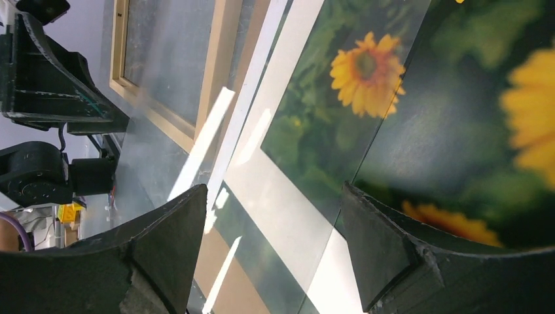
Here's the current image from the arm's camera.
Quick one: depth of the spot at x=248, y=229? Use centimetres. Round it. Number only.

22

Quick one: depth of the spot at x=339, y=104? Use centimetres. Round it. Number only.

15

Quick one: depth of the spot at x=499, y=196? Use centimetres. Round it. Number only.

10

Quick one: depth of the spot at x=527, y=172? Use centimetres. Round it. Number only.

10

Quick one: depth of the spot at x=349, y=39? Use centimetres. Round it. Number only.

15

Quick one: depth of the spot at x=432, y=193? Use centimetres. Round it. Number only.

12

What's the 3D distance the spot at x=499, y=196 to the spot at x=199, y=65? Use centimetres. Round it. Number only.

25

